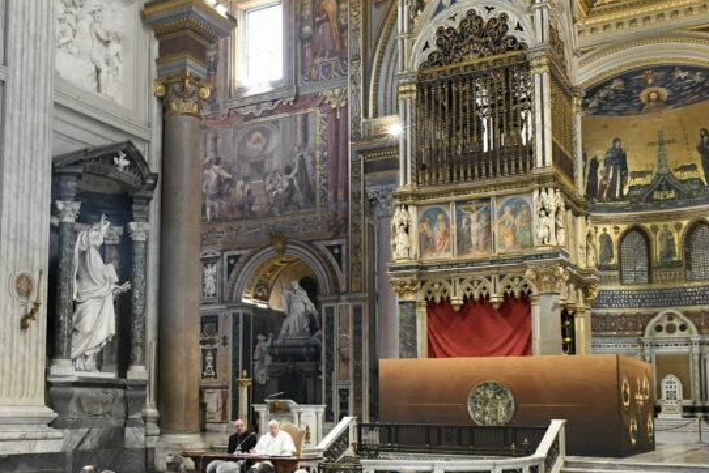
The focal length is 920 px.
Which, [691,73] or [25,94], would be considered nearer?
[25,94]

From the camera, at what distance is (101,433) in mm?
12074

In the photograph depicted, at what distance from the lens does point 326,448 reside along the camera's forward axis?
11037 mm

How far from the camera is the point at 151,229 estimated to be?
44.5 ft

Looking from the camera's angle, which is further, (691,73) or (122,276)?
(691,73)

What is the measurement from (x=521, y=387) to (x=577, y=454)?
1.08 m

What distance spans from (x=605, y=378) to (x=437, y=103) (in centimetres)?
636

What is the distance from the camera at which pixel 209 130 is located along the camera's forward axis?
22.3 meters

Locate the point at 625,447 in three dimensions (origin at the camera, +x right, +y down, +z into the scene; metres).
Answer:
(3.38, 2.70, 12.11)

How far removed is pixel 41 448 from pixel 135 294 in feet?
9.98

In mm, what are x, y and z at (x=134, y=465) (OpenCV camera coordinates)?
(-3107, 3246, 12550)

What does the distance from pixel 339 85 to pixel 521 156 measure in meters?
6.15

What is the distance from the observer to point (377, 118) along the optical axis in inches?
784

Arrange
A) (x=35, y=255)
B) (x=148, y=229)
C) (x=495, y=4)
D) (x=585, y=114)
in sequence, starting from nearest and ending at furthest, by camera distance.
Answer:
(x=35, y=255) < (x=148, y=229) < (x=495, y=4) < (x=585, y=114)

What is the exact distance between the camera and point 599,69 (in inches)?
975

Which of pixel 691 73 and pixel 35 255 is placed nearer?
pixel 35 255

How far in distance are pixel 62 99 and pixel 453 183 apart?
22.2 feet

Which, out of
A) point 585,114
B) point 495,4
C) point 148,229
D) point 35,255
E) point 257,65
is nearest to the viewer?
point 35,255

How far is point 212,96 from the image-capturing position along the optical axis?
22.1 meters

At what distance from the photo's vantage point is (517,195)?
15415mm

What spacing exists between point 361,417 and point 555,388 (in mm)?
7060

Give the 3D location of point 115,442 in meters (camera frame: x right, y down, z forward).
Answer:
(-3.32, 2.87, 12.37)

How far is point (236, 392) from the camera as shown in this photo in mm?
20980
